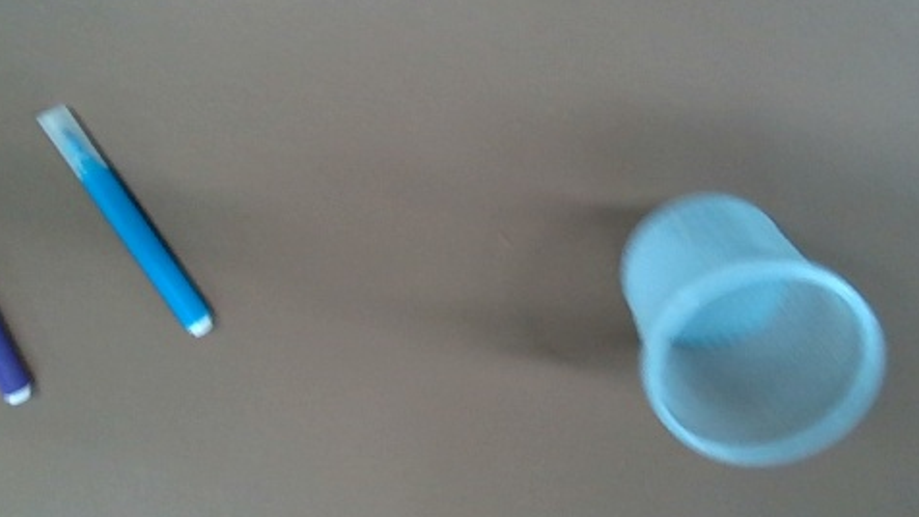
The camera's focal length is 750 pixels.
### Check whether the width of the pale blue cup is under 20 cm.
yes

### Work out how long the pale blue cup is. I need it in cm. Digits only.
12.8

### What's the depth to the blue marker at pixel (60, 126)? I need it in cm. Digits only.
37.1

